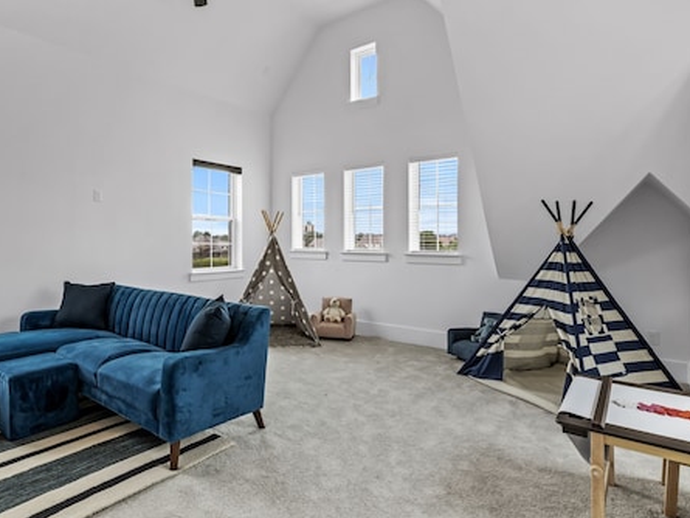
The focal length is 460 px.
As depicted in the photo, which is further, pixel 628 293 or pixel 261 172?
pixel 261 172

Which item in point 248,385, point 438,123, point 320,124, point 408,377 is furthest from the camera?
point 320,124

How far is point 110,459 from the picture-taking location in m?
2.41

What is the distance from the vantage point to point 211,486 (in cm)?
224

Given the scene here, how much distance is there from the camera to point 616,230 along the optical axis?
4.52 meters

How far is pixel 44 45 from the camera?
13.0ft

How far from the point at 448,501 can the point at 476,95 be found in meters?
2.93

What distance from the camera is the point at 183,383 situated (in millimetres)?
2392

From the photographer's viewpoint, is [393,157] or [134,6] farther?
[393,157]

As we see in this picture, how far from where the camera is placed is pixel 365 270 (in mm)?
5864

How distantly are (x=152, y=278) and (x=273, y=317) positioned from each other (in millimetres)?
1534

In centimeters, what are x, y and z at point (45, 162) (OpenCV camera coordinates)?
(-282, -91, 399)

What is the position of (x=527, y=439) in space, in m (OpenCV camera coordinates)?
(1.12, 1.12, 3.03)

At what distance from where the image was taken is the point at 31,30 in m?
3.81

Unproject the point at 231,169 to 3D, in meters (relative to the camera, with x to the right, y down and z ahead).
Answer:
(-1.54, -1.20, 6.01)

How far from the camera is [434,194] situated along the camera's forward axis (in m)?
5.37

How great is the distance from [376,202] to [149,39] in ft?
10.3

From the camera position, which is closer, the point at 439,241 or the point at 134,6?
the point at 134,6

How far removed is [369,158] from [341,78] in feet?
3.79

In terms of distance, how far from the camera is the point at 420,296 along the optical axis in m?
5.45

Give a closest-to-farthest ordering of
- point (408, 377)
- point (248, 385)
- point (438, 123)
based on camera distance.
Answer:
point (248, 385)
point (408, 377)
point (438, 123)

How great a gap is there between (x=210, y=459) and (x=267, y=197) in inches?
178

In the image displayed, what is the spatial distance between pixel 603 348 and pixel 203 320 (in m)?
2.78
